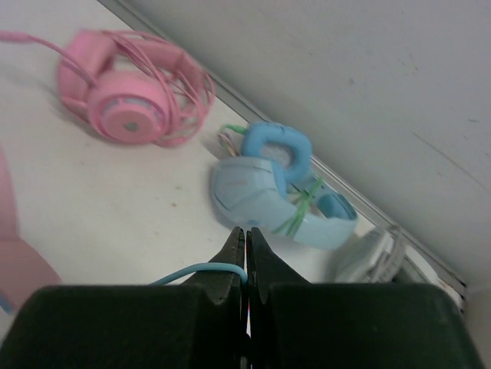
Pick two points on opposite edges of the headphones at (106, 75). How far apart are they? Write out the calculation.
Physical size: about 13.3 cm
Edge pixels: (102, 134), (109, 32)
Size in the image = sqrt((109 - 102)^2 + (134 - 32)^2) = 102 px
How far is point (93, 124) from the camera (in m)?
0.372
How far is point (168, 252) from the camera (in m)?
0.390
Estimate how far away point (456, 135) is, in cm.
45.0
